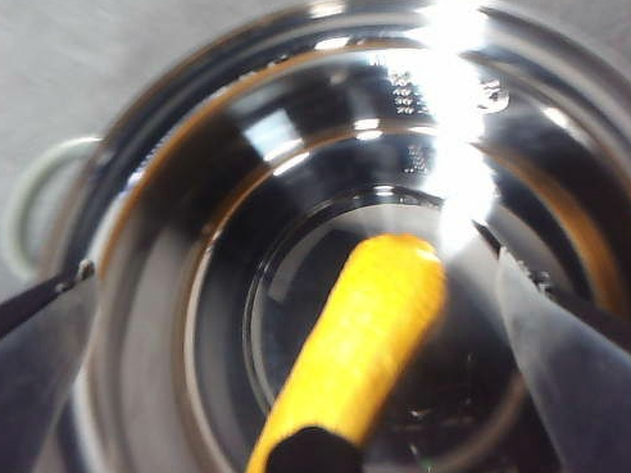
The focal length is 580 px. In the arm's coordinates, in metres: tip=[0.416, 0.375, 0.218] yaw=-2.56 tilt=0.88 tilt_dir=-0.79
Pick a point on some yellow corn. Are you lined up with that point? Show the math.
Yellow corn: at (359, 348)
Where the gripper would land if lowered straight down: (364, 355)
Offset right in the image ≈ -0.001 m
Offset up in the image ≈ 0.003 m
Image right, in the arm's axes = (cos(yaw), sin(yaw)) = (cos(-2.56), sin(-2.56)) = (-0.836, -0.549)
Image up, in the arm's axes = (-sin(yaw), cos(yaw)) = (0.549, -0.836)
Move = offset right × image right + offset up × image up = -0.001 × (-0.836, -0.549) + 0.003 × (0.549, -0.836) = (0.002, -0.002) m
Target = tip + move = (0.416, 0.375) + (0.002, -0.002) = (0.418, 0.373) m
Distance to move = √(0.002² + (-0.002)²) = 0.003 m
Lined up (within 0.02 m)? 0.003 < 0.02, so yes
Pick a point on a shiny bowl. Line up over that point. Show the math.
Shiny bowl: at (140, 155)
Where the gripper would land if lowered straight down: (364, 355)
Offset right in the image ≈ -0.083 m
Offset up in the image ≈ 0.075 m
Image right, in the arm's axes = (cos(yaw), sin(yaw)) = (cos(-2.56), sin(-2.56)) = (-0.836, -0.549)
Image up, in the arm's axes = (-sin(yaw), cos(yaw)) = (0.549, -0.836)
Move = offset right × image right + offset up × image up = -0.083 × (-0.836, -0.549) + 0.075 × (0.549, -0.836) = (0.111, -0.017) m
Target = tip + move = (0.416, 0.375) + (0.111, -0.017) = (0.527, 0.358) m
Distance to move = √(0.111² + (-0.017)²) = 0.112 m
Already lined up (within 0.02 m)? 0.112 ≥ 0.02, so no
